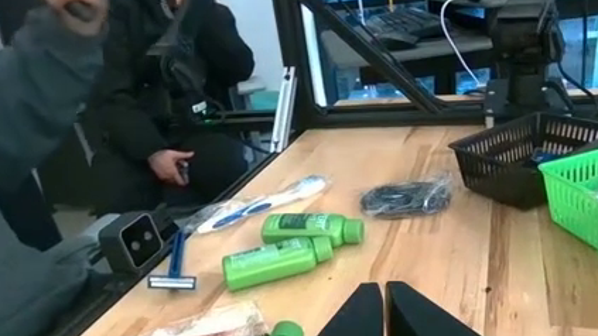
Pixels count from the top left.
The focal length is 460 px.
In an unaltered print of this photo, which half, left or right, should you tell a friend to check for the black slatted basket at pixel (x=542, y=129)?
right
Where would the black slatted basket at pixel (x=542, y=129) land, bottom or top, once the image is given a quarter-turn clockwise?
bottom
